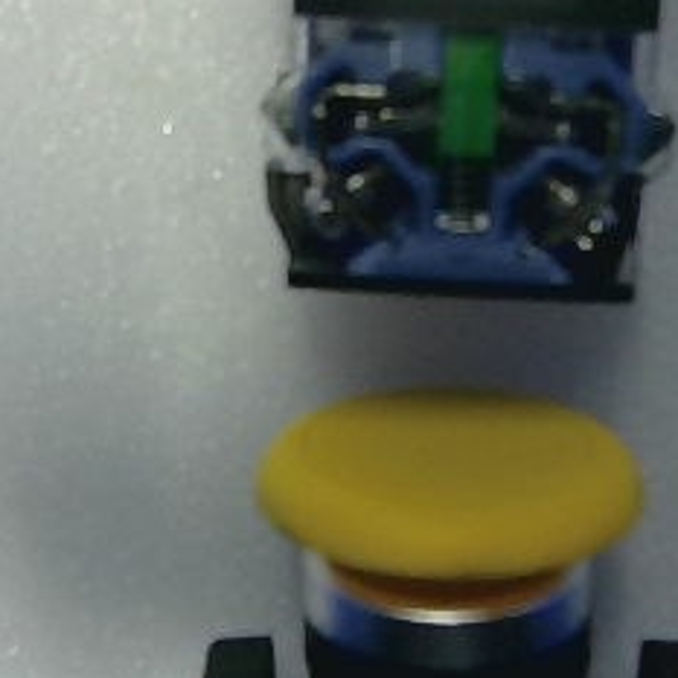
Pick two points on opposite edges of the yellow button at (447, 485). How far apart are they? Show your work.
Real size ≈ 3.7 cm
Edge pixels: (260, 485), (641, 485)
Size in the image = 641 - 260 = 381 px
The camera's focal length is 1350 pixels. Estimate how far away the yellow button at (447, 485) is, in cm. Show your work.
Depth = focal length × real size / size in the image = 1350 × 3.7 / 381 = 13.1 cm
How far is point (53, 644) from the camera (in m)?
0.161
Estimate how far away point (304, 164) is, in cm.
12.3
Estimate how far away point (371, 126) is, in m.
0.121
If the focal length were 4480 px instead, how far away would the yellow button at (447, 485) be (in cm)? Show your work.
Depth = focal length × real size / size in the image = 4480 × 3.7 / 381 = 43.5 cm
